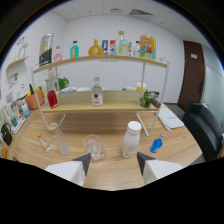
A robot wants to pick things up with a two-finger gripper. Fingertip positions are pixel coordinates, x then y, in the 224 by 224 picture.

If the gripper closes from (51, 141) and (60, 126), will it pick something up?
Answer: Yes

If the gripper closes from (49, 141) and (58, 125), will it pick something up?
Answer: Yes

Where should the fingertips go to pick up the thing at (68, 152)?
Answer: [[50, 140], [60, 127]]

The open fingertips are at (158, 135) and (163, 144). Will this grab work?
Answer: Yes

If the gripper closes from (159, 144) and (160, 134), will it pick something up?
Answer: Yes

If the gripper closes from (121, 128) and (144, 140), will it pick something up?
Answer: Yes

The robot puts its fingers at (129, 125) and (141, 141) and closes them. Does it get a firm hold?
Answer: Yes

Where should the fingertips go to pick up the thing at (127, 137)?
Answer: [[122, 131], [142, 136]]

